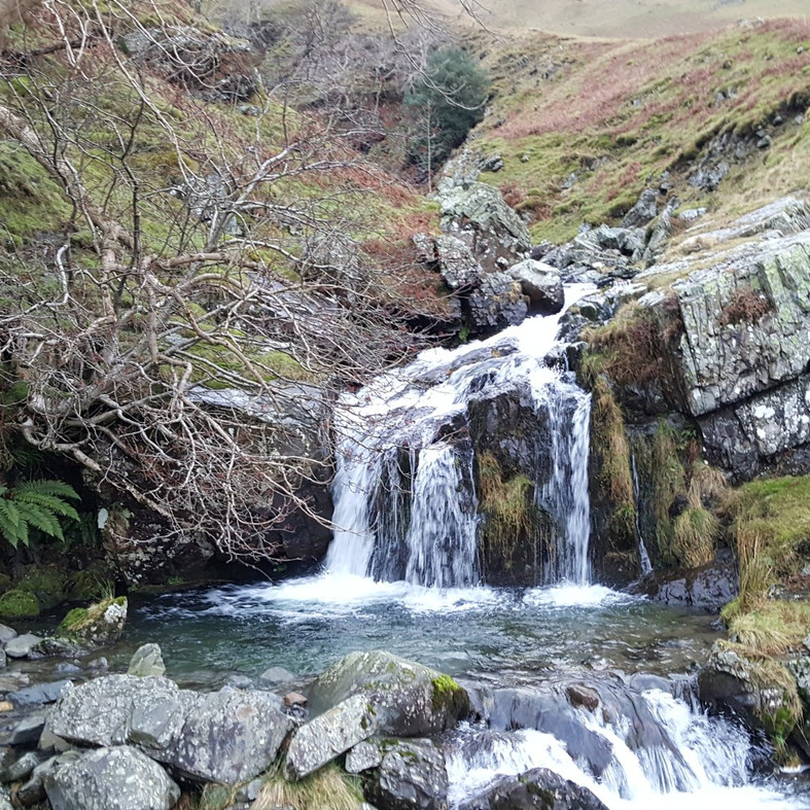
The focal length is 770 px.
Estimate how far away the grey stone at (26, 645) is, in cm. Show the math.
Endpoints: (6, 655), (41, 637)
Physical span: about 40.2 cm
Span in the image = sqrt((41 - 6)^2 + (655 - 637)^2) = 39 px
Distance = focal length * physical span / span in the image = 770 * 40.2 / 39 = 793.7 cm
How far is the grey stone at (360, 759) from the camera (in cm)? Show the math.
Endpoints: (345, 756), (382, 756)
Physical span: about 27.5 cm
Span in the image = 382 - 345 = 37 px
Distance = focal length * physical span / span in the image = 770 * 27.5 / 37 = 572.3 cm
